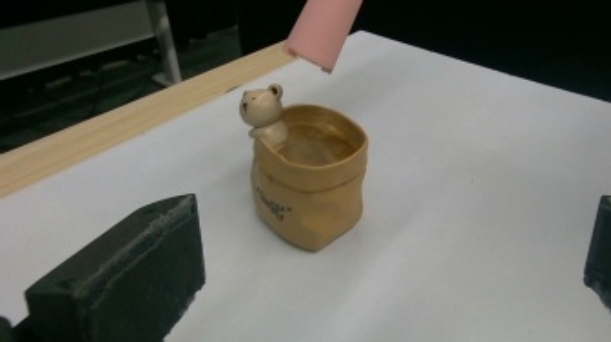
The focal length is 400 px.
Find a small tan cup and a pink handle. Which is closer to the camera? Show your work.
Small tan cup: pixel (309, 169), depth ≈ 23.6 cm
Pink handle: pixel (329, 15), depth ≈ 19.6 cm
Compare the depths: 19.6 < 23.6
Answer: pink handle
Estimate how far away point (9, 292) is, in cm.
23.9
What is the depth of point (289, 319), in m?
0.241
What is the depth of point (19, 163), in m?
0.365
